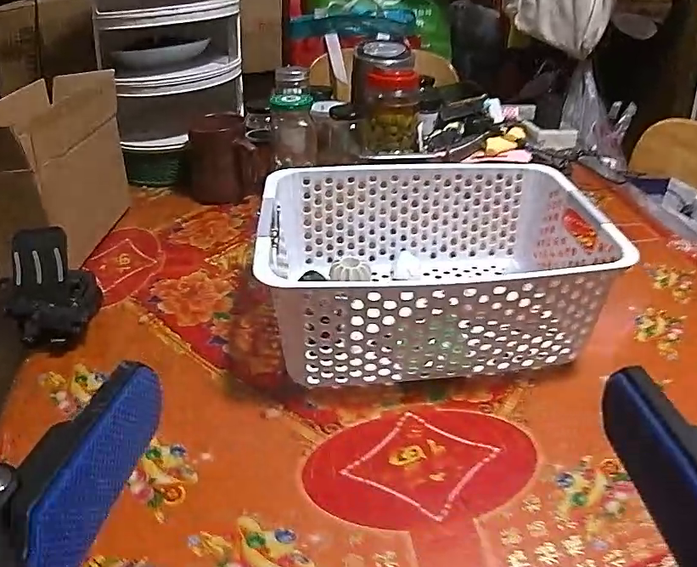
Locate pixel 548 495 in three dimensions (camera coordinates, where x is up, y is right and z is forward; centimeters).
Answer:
(-16.4, 14.6, 35.0)

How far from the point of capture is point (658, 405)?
88mm

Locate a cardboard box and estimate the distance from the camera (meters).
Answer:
(48, 172), 0.488 meters

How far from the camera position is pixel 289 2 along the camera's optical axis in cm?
113.0

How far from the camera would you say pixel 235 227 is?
676 millimetres

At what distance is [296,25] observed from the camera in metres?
1.181

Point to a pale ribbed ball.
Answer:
(350, 271)

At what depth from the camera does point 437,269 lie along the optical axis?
57.9cm

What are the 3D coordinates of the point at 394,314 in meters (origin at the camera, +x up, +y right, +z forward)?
(-0.022, 0.033, 0.377)

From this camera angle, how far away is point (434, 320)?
0.384 m

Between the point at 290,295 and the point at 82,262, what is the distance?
0.359 metres

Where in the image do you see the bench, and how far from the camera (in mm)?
(413, 537), 330 mm

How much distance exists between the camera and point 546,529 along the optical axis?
0.326 m

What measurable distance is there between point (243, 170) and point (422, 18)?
0.802 meters

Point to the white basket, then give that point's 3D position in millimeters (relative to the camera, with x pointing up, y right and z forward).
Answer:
(439,350), at (-54, 71, 409)

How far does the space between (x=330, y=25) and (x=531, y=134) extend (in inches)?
23.23

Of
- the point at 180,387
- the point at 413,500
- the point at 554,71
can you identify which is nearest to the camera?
the point at 413,500

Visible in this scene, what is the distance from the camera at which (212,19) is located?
0.673 m

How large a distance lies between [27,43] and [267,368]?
103.7 centimetres

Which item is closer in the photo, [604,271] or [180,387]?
[604,271]

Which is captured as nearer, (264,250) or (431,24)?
(264,250)
